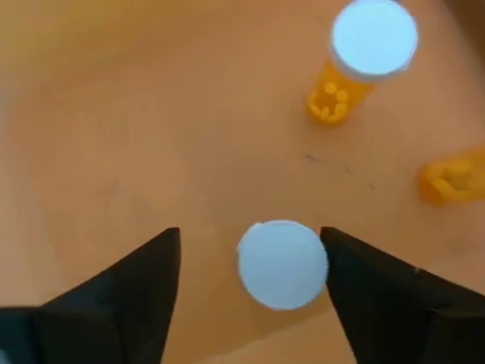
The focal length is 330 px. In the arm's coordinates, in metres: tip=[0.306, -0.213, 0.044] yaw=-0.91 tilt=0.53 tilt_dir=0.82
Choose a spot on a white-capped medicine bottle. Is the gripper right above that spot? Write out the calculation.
White-capped medicine bottle: at (282, 265)
Going straight down, the gripper lands at: (249, 239)
Error right in the picture ≈ 0.009 m
Error up in the picture ≈ -0.007 m
Picture right, in the arm's axes = (cos(yaw), sin(yaw)) = (cos(-0.91), sin(-0.91)) = (0.614, -0.790)
Picture up, in the arm's axes = (-sin(yaw), cos(yaw)) = (0.790, 0.614)
Move = error right × picture right + error up × picture up = 0.009 × (0.614, -0.790) + (-0.007) × (0.790, 0.614) = (0.000, -0.011) m
Target = tip + move = (0.306, -0.213) + (0.000, -0.011) = (0.306, -0.224) m
Distance to move = √(0.000² + (-0.011)²) = 0.011 m
Lined up (within 0.02 m)? 0.011 < 0.02, so yes
